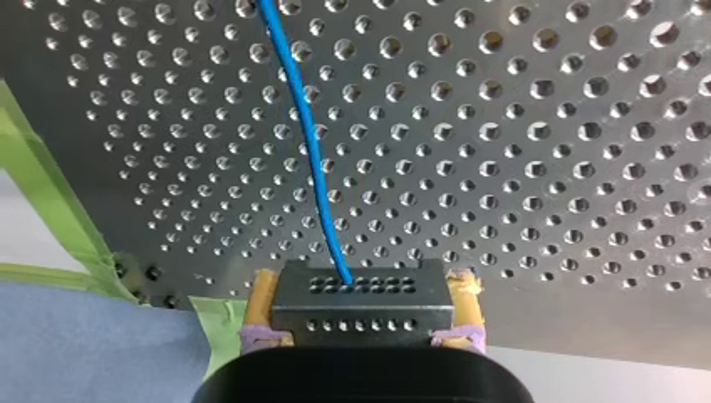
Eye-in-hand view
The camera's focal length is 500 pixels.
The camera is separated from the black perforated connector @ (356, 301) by 11.1 cm.
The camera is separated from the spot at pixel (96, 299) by 42.9 cm.
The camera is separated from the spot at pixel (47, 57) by 25.6 cm.
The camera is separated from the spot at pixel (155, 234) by 33.1 cm.
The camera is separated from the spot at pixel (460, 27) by 19.7 cm.
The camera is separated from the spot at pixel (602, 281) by 26.5 cm.
